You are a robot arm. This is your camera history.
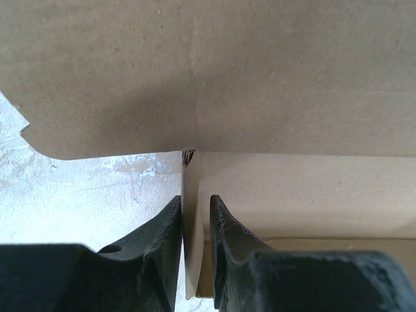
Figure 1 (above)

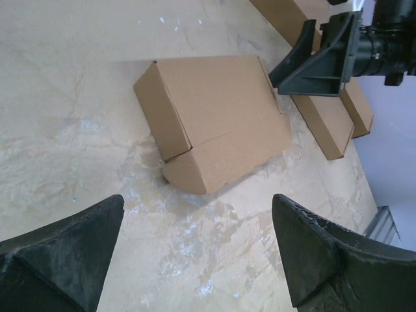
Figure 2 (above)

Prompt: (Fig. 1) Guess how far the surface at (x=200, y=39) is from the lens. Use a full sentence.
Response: The depth at the surface at (x=200, y=39) is 7.5 centimeters.

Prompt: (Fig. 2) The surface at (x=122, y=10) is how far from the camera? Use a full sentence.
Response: The camera sees the surface at (x=122, y=10) at a depth of 29.7 centimeters.

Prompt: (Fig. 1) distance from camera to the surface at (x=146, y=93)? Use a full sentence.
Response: The surface at (x=146, y=93) lies at roughly 8.2 centimeters from the camera.

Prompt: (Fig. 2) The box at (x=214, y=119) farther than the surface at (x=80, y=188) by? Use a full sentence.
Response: Along the optical axis, the box at (x=214, y=119) lies beyond the surface at (x=80, y=188) by 5.2 centimeters.

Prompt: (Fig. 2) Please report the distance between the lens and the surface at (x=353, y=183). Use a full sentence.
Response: The camera's distance to the surface at (x=353, y=183) comes out to 59.2 centimeters.

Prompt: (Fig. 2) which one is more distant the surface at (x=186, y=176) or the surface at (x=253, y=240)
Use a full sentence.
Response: As for the surface at (x=186, y=176) and the surface at (x=253, y=240), the farther away is the surface at (x=253, y=240).

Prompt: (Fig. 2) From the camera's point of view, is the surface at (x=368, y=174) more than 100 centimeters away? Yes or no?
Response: No.

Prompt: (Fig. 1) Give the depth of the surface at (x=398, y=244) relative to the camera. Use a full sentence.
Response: The distance between the lens and the surface at (x=398, y=244) is 18.1 centimeters.

